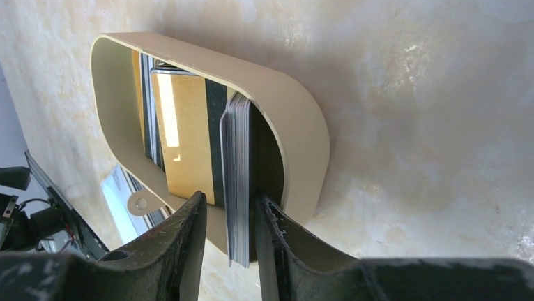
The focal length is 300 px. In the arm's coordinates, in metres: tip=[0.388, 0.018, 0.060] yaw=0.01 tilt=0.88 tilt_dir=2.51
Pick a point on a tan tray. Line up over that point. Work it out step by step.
Tan tray: at (282, 100)
Going straight down, the gripper lands at: (230, 196)
Error right in the image ≈ 0.015 m
Error up in the image ≈ 0.048 m
Image right, in the arm's axes = (cos(yaw), sin(yaw)) = (cos(0.01), sin(0.01)) = (1.000, 0.010)
Image up, in the arm's axes = (-sin(yaw), cos(yaw)) = (-0.010, 1.000)
Move = error right × image right + error up × image up = 0.015 × (1.000, 0.010) + 0.048 × (-0.010, 1.000) = (0.015, 0.048) m
New position = tip + move = (0.388, 0.018) + (0.015, 0.048) = (0.403, 0.066) m
Distance to move = √(0.015² + 0.048²) = 0.050 m
Lined up already (within 0.02 m)? 0.050 ≥ 0.02, so no
